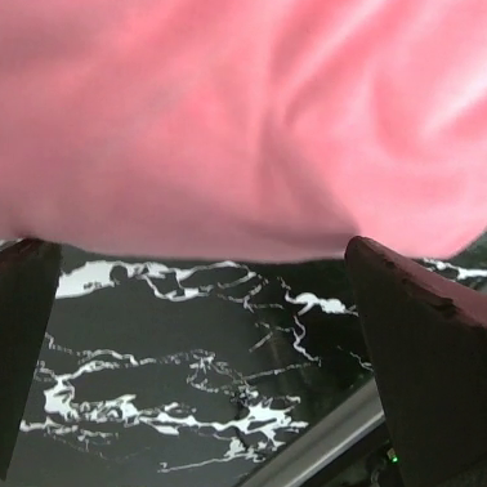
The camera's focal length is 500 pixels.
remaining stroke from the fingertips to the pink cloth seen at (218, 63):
2.0 cm
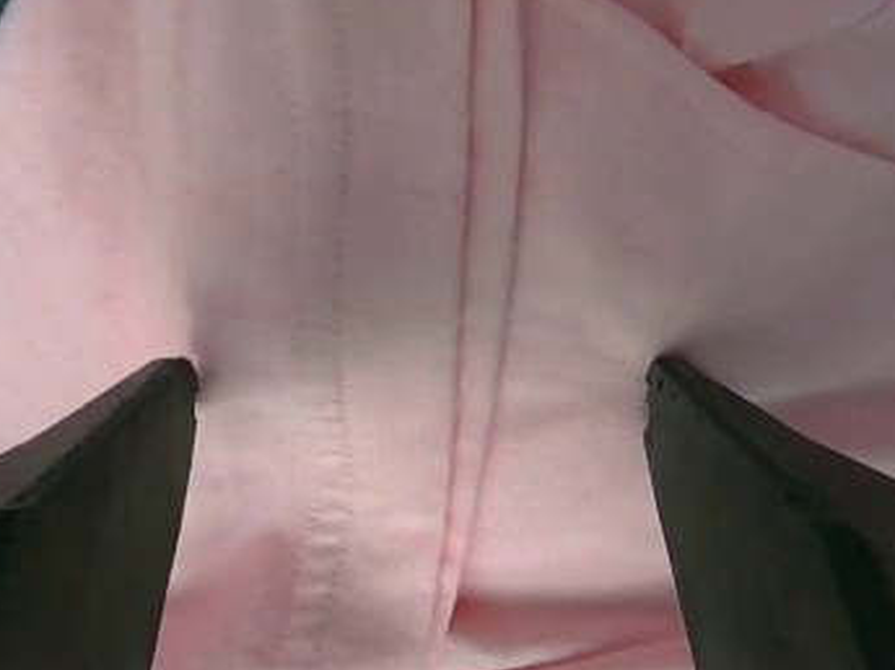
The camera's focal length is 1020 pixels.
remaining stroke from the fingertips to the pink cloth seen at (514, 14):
1.8 cm
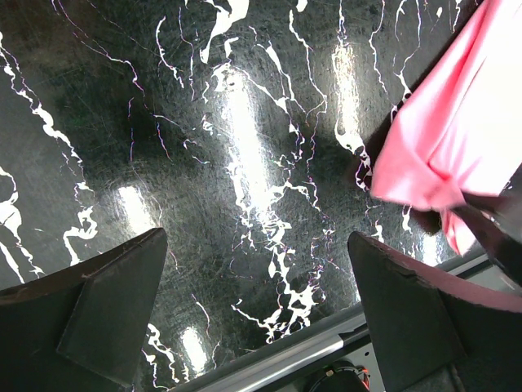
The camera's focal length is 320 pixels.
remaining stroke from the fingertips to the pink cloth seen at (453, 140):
14.7 cm
